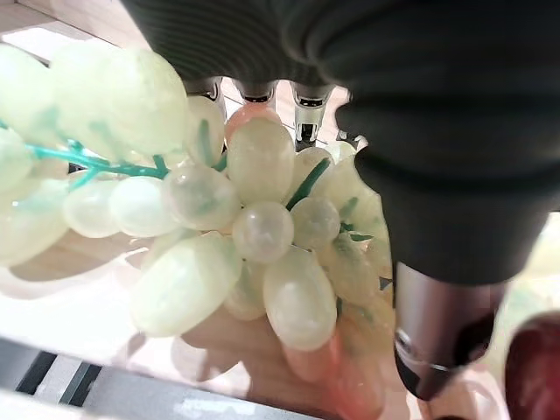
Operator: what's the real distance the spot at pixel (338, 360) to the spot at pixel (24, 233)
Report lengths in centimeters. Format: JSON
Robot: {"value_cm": 11.5}
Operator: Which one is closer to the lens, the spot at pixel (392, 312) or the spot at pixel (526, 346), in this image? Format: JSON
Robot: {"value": "spot at pixel (526, 346)"}
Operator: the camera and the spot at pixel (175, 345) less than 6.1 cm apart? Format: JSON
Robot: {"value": false}
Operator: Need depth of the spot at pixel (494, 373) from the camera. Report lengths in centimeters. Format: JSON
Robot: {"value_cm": 9.7}
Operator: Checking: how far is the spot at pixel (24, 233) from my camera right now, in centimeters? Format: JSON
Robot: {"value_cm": 9.3}
